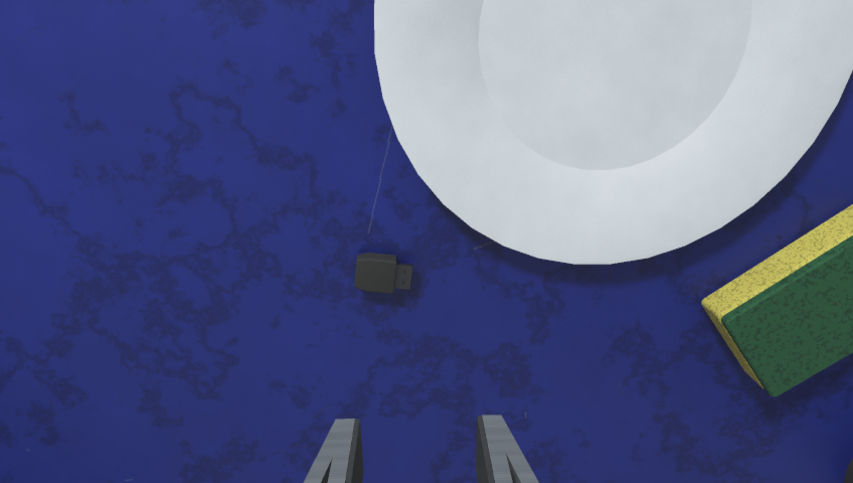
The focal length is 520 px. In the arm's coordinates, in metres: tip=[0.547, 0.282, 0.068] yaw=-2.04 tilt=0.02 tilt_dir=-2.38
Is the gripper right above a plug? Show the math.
Plug: pixel (381, 273)
Where the gripper would land: (410, 223)
Offset right in the image: about -0.016 m
Offset up in the image: about -0.025 m
Image right, in the arm's axes = (cos(yaw), sin(yaw)) = (cos(-2.04), sin(-2.04)) = (-0.452, -0.892)
Image up, in the arm's axes = (-sin(yaw), cos(yaw)) = (0.892, -0.452)
Move = offset right * image right + offset up * image up = -0.016 * (-0.452, -0.892) + (-0.025) * (0.892, -0.452) = (-0.015, 0.026) m
Target = tip + move = (0.547, 0.282) + (-0.015, 0.026) = (0.532, 0.308) m
Distance to move = sqrt((-0.015)^2 + 0.026^2) = 0.030 m
Lined up (within 0.02 m)? 0.030 >= 0.02, so no
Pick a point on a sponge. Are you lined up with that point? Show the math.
Sponge: pixel (792, 308)
Where the gripper would land: (410, 223)
Offset right in the image: about 0.201 m
Offset up in the image: about -0.044 m
Image right, in the arm's axes = (cos(yaw), sin(yaw)) = (cos(-2.04), sin(-2.04)) = (-0.452, -0.892)
Image up, in the arm's axes = (-sin(yaw), cos(yaw)) = (0.892, -0.452)
Move = offset right * image right + offset up * image up = 0.201 * (-0.452, -0.892) + (-0.044) * (0.892, -0.452) = (-0.130, -0.159) m
Target = tip + move = (0.547, 0.282) + (-0.130, -0.159) = (0.417, 0.123) m
Distance to move = sqrt((-0.130)^2 + (-0.159)^2) = 0.205 m
Lined up (within 0.02 m)? 0.205 >= 0.02, so no
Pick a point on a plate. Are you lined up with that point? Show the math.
Plate: pixel (608, 112)
Where the gripper would land: (410, 223)
Offset right in the image: about 0.100 m
Offset up in the image: about 0.057 m
Image right, in the arm's axes = (cos(yaw), sin(yaw)) = (cos(-2.04), sin(-2.04)) = (-0.452, -0.892)
Image up, in the arm's axes = (-sin(yaw), cos(yaw)) = (0.892, -0.452)
Move = offset right * image right + offset up * image up = 0.100 * (-0.452, -0.892) + 0.057 * (0.892, -0.452) = (0.006, -0.115) m
Target = tip + move = (0.547, 0.282) + (0.006, -0.115) = (0.553, 0.167) m
Distance to move = sqrt(0.006^2 + (-0.115)^2) = 0.115 m
Lined up (within 0.02 m)? 0.115 >= 0.02, so no
